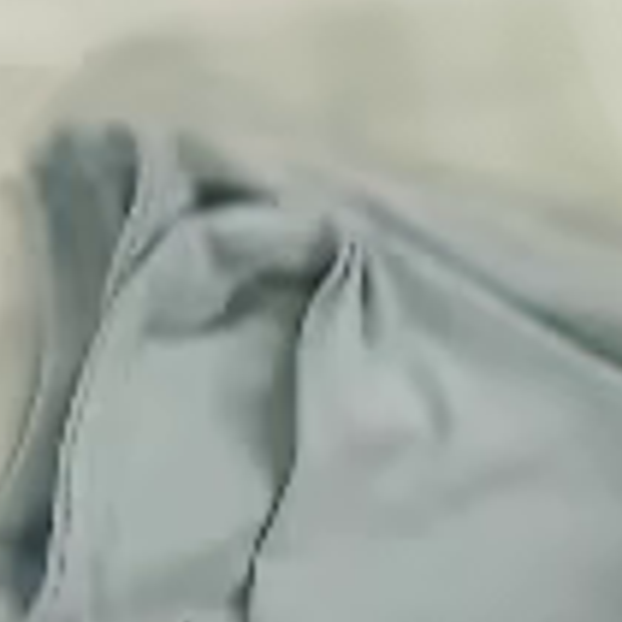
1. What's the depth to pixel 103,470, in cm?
42.9
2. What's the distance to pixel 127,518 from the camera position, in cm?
42.9
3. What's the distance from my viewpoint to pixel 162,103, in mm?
462
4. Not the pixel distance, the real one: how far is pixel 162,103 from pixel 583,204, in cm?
16.6
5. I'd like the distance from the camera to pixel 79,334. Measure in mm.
434
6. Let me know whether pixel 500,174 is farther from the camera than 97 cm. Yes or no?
No.
